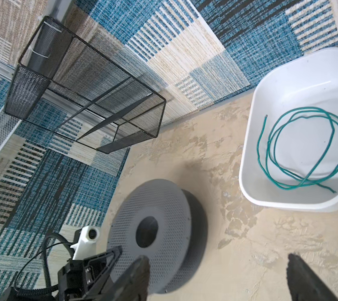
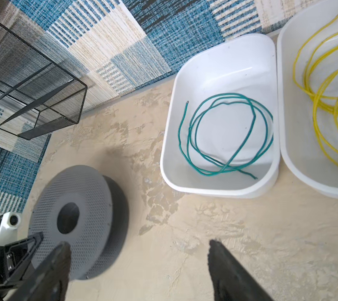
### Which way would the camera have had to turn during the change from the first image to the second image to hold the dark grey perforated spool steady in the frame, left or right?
Left.

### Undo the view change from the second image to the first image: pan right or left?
Right.

